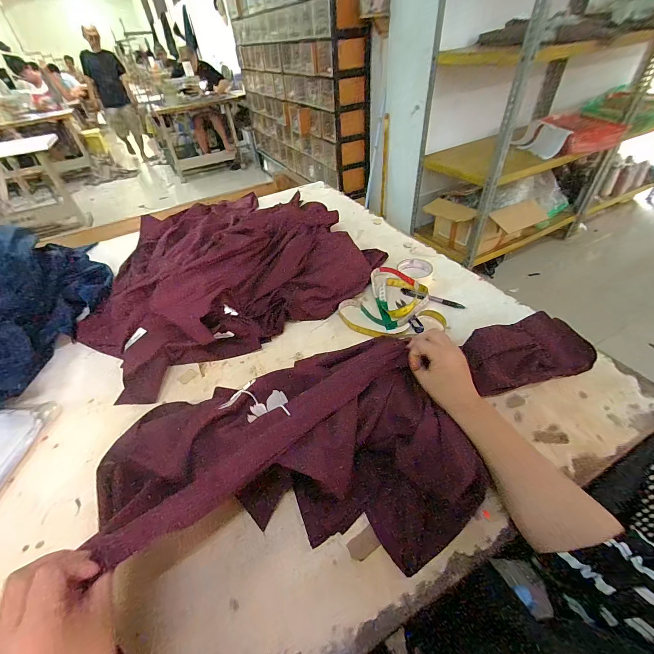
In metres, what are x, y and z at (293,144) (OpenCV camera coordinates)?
(-0.273, -1.485, 2.533)

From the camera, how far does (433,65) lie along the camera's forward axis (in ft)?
4.801

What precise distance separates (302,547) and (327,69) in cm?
232.8

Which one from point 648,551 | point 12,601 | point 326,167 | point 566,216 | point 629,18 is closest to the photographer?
point 12,601

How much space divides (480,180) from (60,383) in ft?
5.925

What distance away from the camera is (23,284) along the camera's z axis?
624 mm

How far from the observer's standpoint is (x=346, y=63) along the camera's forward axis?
175.7cm

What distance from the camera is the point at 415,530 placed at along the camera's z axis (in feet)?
1.196

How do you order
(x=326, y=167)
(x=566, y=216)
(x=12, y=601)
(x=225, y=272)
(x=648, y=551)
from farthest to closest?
(x=326, y=167)
(x=566, y=216)
(x=225, y=272)
(x=648, y=551)
(x=12, y=601)

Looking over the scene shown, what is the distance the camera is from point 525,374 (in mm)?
507

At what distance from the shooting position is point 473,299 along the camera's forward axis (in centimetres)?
66.0

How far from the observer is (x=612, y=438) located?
42.8 centimetres

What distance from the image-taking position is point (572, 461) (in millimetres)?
410

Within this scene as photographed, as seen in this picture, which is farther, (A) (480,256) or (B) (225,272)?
(A) (480,256)

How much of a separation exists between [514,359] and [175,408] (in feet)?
1.830

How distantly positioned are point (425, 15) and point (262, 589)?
2074mm

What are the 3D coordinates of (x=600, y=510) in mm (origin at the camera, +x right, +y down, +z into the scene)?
(287, 193, 327)

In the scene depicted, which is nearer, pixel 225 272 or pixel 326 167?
pixel 225 272

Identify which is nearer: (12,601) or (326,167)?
(12,601)

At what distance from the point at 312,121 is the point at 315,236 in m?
1.887

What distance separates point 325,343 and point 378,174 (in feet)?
6.142

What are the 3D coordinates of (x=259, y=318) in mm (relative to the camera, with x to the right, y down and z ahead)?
(-133, -17, 616)

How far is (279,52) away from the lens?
2.220m
